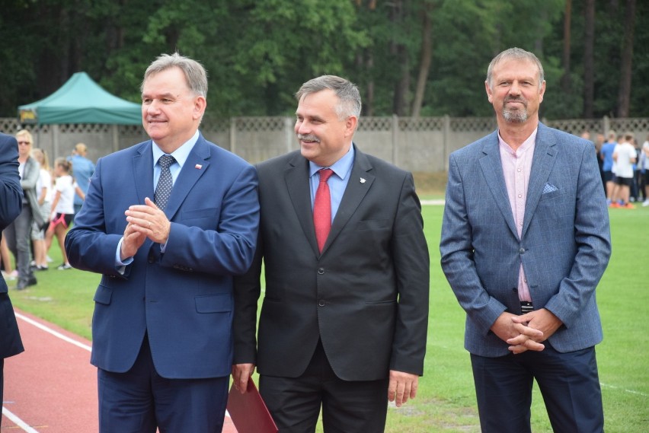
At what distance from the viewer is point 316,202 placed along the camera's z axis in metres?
4.39

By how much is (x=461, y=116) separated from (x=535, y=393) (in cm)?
4107

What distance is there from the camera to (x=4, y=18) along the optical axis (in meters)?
39.4

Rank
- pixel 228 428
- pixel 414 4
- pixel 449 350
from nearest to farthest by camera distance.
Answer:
pixel 228 428 < pixel 449 350 < pixel 414 4

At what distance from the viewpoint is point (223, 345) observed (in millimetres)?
4070

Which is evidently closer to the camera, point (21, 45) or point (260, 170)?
point (260, 170)

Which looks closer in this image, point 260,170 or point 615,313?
point 260,170

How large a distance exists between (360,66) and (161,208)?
40.5m

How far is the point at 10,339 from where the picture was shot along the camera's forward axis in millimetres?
4398

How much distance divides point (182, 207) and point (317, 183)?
2.33 feet

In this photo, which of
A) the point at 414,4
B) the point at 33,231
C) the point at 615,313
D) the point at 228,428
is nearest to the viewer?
the point at 228,428

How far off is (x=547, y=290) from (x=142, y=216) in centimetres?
187

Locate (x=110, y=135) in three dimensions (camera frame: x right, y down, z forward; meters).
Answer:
(-7.77, -2.96, 34.25)

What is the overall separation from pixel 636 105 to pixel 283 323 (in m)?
45.9

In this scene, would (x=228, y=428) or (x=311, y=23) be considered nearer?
(x=228, y=428)

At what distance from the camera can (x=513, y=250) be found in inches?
173

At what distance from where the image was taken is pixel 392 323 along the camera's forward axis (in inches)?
173

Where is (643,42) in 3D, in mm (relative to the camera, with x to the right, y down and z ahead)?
(15972, -8702, 47219)

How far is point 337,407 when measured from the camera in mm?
4348

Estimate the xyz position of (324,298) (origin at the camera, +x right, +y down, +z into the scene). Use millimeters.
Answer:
(2, 373, 4270)

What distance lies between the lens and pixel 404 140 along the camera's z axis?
37.8 meters

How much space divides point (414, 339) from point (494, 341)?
1.40 ft

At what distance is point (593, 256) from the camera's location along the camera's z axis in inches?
169
